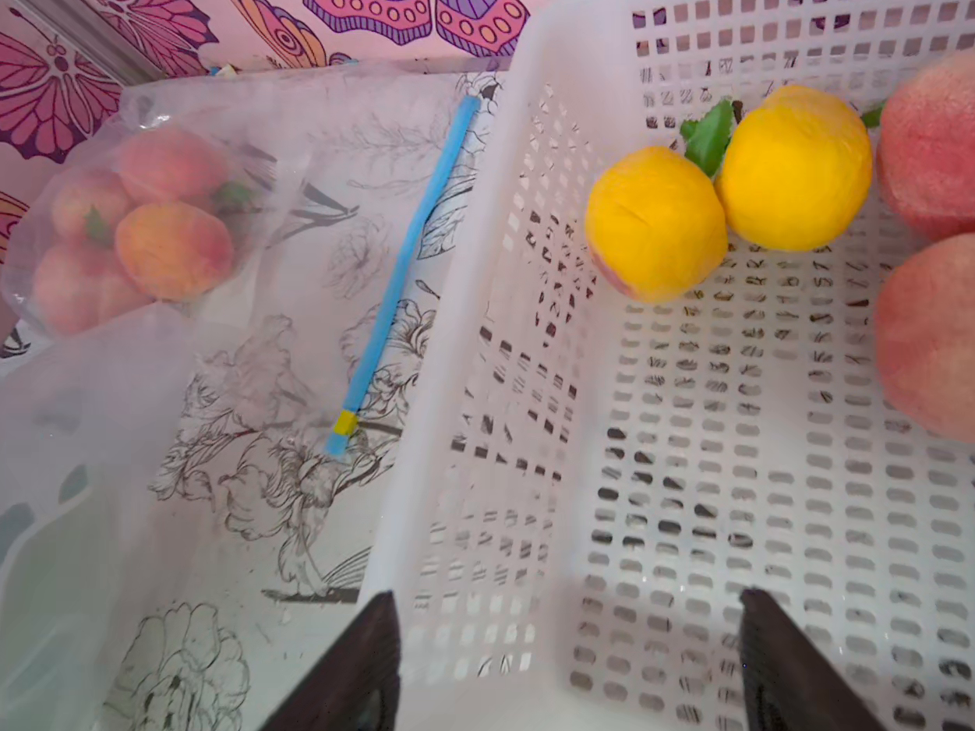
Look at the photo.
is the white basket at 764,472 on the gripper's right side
Yes.
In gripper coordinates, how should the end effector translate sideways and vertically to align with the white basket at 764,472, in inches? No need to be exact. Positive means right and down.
[4, 3]
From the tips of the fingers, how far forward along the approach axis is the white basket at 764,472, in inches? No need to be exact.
5
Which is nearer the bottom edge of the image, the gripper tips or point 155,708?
Point 155,708.
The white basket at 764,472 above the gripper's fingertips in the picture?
Yes.
